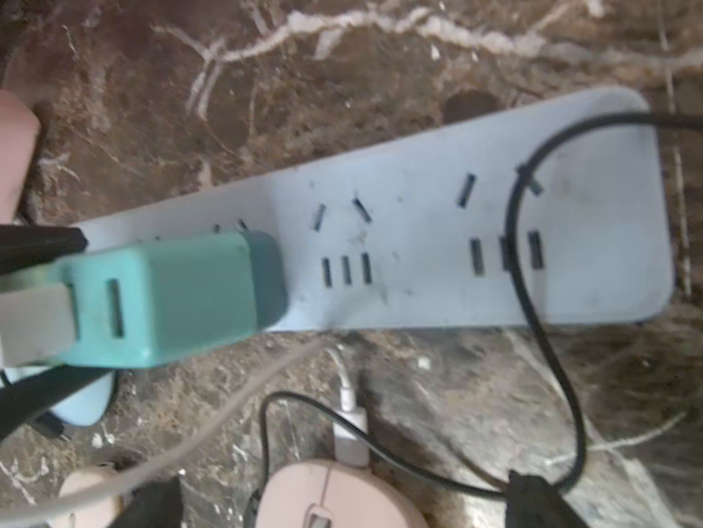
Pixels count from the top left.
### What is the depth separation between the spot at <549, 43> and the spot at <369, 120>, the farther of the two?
Depth difference is 30mm.

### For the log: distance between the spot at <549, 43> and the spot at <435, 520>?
Estimated: 134mm.

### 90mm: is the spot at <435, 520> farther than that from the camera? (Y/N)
Y

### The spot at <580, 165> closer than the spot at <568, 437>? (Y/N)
Y

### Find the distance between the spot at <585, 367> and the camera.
That's 124mm.

